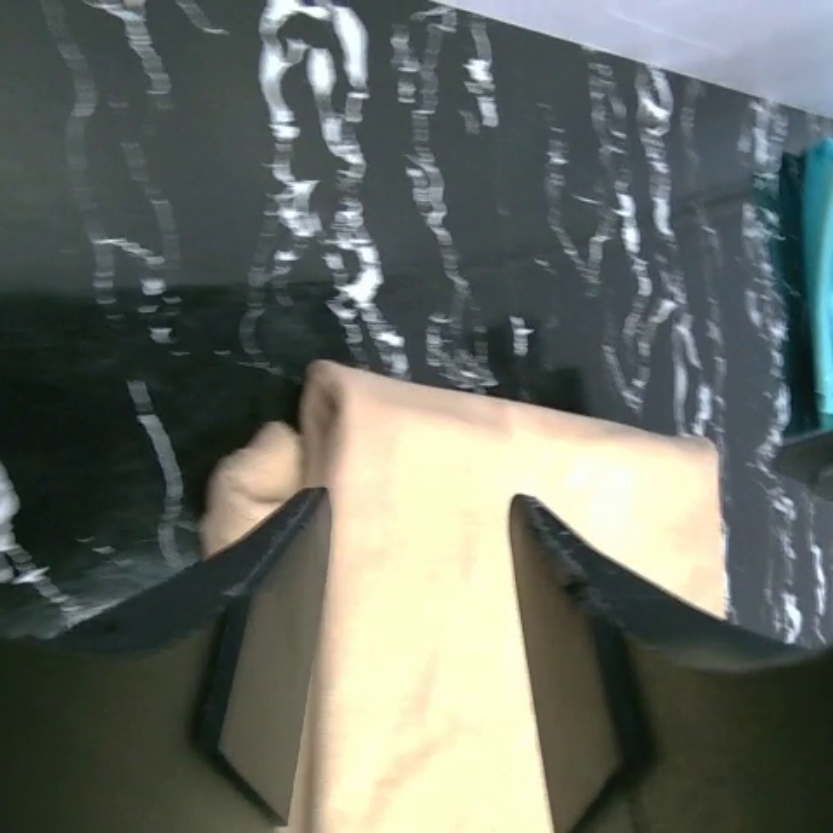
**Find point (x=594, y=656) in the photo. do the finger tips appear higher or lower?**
Higher.

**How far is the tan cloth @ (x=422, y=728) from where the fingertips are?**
About 0.103 m.

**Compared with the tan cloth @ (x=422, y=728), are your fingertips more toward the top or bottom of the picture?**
Top.

